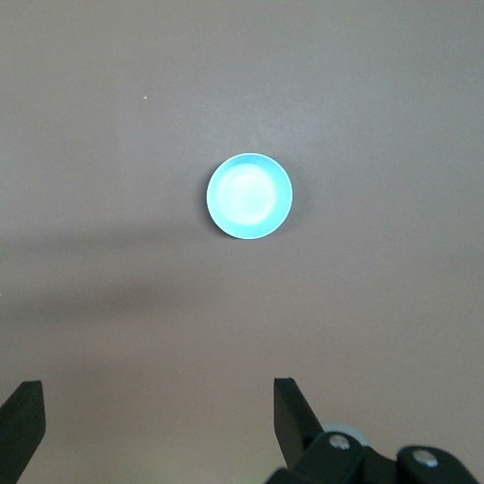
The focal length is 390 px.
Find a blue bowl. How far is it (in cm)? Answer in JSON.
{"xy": [248, 196], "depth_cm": 57.8}
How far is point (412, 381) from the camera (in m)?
0.625
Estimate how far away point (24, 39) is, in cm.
55.6
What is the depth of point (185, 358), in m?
0.627
